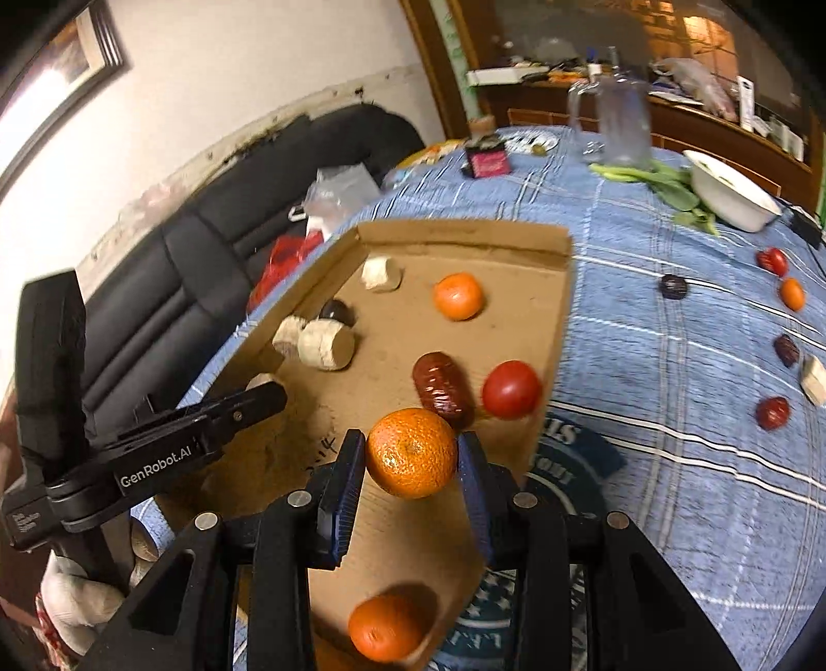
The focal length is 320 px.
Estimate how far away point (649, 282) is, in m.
0.194
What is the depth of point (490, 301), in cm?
22.4
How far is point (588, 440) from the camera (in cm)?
14.5
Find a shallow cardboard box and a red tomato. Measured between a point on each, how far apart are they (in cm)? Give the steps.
Shallow cardboard box: pixel (417, 548), depth ≈ 13.4 cm
Red tomato: pixel (511, 390), depth ≈ 14.9 cm
Offset across the image ≈ 9.0 cm
Depth offset = 14.9 - 13.4 = 1.5 cm
Distance = sqrt(offset across the image^2 + depth offset^2) = sqrt(9.0^2 + 1.5^2) = 9.1 cm
